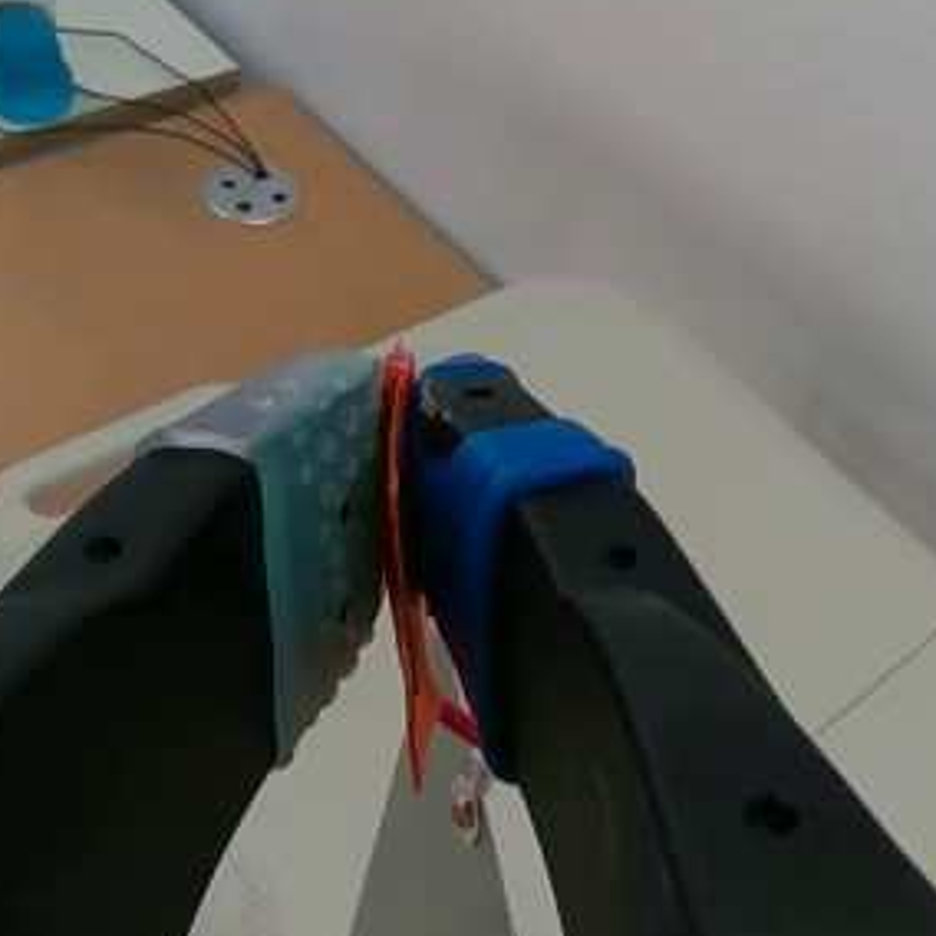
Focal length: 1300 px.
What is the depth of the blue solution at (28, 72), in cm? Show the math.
Actual span ≈ 9.4 cm
Endpoints: (28, 4), (28, 126)
Apparent span = 126 − 4 = 122 px
Distance from the camera = focal length × actual span / apparent span = 1300 × 9.4 / 122 = 100.2 cm
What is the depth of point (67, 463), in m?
0.560
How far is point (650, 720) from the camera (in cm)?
7.2
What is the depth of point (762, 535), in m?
0.588
